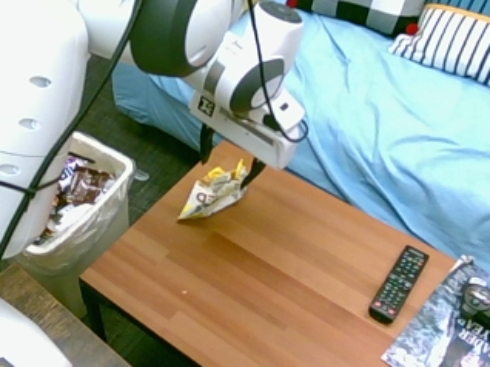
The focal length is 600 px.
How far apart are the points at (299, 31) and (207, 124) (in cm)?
25.8
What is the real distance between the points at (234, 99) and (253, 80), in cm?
3.5
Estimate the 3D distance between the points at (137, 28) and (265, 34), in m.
0.432
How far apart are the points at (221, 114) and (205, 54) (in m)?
0.548
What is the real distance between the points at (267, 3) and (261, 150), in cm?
24.5
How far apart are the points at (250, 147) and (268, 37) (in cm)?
22.5
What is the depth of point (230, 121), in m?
1.004
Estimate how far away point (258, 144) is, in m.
0.988
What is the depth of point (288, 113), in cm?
93.7
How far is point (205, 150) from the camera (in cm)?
108.8
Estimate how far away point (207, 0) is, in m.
0.433
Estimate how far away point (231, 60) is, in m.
0.811
